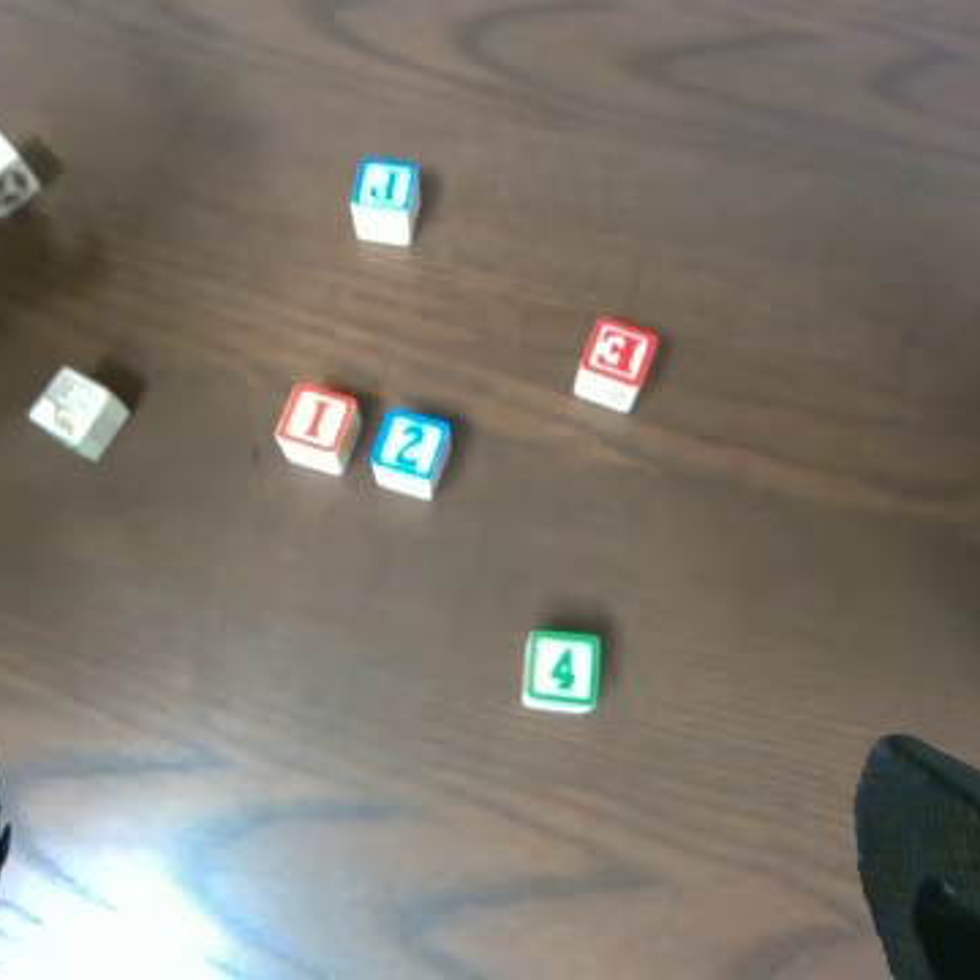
In a per-half count of items, which half's total, right or left, does the wooden cube located at (80, 412) add to?
left
Would a gripper moving from the white-and-green cube located at (564, 654) to the wooden cube located at (80, 412) need to go rightward in the frame?
no
If the gripper must move toward the white-and-green cube located at (564, 654), should it shift right or left in this view?
right
